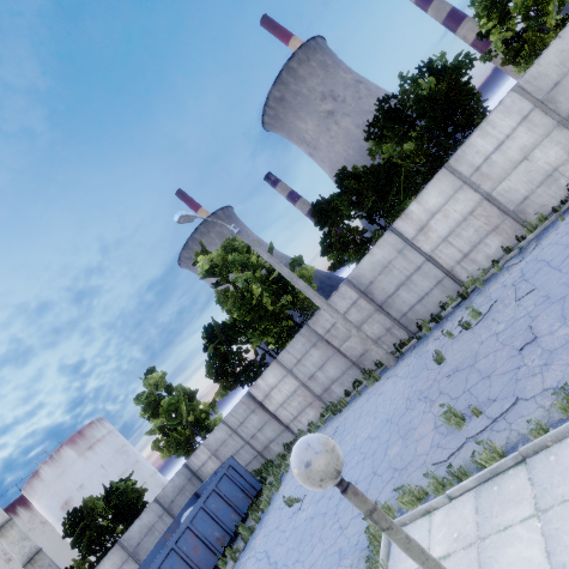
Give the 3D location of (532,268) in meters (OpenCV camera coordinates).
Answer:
(7.02, -0.44, 11.17)

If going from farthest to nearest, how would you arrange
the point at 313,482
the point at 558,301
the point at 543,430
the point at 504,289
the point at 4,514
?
the point at 4,514 → the point at 504,289 → the point at 558,301 → the point at 543,430 → the point at 313,482

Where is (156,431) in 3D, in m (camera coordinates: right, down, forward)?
(-9.35, 10.69, 27.39)

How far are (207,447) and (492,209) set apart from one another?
65.4 feet

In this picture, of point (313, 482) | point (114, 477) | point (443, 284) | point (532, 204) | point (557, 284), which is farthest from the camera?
point (114, 477)

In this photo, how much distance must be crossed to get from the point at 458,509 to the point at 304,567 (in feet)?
16.3

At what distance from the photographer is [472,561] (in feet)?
17.8

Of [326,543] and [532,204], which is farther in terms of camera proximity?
[532,204]

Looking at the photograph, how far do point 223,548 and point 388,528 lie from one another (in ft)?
54.1

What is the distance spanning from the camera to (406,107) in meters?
18.0

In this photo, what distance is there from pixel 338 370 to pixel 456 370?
8.37 meters

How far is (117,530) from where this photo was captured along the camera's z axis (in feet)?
82.2

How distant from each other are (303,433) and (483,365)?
38.0 ft

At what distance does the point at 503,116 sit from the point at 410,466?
37.1 ft

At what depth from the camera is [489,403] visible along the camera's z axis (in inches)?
312

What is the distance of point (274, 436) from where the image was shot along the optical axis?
69.1 ft

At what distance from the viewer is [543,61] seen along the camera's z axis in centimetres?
1197

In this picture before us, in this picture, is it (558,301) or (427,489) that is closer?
(427,489)

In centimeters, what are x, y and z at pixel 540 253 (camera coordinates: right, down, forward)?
(746, -91, 1149)

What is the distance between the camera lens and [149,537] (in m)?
20.7

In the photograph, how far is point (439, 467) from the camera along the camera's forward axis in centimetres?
776

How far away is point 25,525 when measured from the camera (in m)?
69.1

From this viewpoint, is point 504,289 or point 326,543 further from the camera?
point 504,289
